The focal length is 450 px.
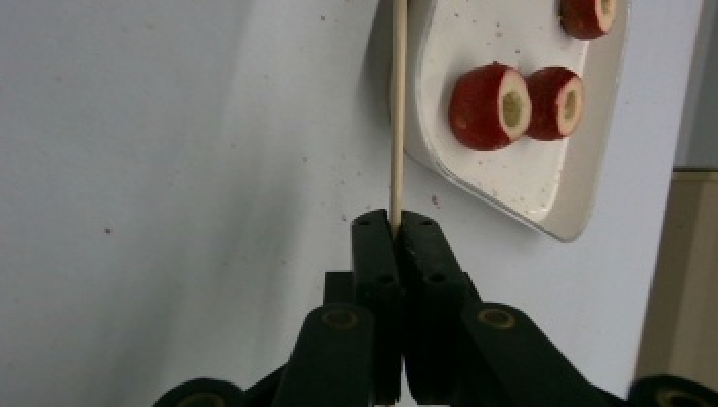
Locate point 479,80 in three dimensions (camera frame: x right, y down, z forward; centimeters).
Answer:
(4.2, -4.3, 15.7)

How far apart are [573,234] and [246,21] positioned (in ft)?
0.591

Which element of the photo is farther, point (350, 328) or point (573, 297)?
point (573, 297)

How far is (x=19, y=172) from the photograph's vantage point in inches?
3.29

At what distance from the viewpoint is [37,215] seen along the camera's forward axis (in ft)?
0.282

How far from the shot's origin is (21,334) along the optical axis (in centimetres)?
8.5

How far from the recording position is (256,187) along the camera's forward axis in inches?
4.68

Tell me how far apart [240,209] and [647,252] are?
37.3cm

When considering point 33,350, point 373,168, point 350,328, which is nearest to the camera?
point 350,328

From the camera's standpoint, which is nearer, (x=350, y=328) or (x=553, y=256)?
(x=350, y=328)

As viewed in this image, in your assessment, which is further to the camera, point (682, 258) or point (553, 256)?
point (682, 258)

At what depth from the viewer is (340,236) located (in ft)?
0.461

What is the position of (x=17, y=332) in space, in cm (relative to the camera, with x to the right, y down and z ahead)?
(-6.7, 2.5, 8.5)

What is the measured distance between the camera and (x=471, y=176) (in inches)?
7.16

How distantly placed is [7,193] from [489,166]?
16.3cm

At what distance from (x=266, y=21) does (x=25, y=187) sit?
0.068 metres

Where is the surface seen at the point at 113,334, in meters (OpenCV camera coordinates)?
(-0.055, 0.029, 0.097)

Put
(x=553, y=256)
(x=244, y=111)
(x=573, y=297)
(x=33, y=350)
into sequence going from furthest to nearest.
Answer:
(x=573, y=297) > (x=553, y=256) > (x=244, y=111) > (x=33, y=350)

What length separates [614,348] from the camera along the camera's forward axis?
33.6cm

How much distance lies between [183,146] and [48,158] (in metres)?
0.027

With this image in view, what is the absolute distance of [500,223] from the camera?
8.10 inches

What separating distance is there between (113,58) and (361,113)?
7.2 centimetres

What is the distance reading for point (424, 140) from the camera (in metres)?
0.136
